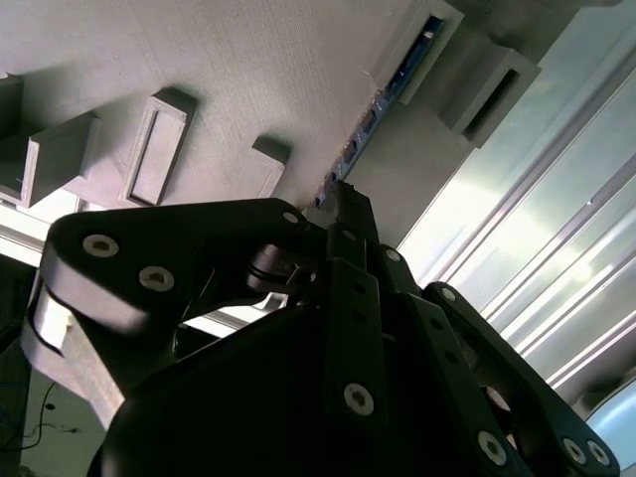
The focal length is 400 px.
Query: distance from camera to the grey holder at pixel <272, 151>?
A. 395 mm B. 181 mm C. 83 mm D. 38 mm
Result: B. 181 mm
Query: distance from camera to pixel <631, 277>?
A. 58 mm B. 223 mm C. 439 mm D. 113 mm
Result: B. 223 mm
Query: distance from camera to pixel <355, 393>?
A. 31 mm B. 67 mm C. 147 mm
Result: B. 67 mm
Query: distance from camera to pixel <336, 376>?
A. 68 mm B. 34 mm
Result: A. 68 mm
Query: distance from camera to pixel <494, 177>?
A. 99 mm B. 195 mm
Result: B. 195 mm
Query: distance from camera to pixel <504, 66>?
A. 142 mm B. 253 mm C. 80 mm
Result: A. 142 mm
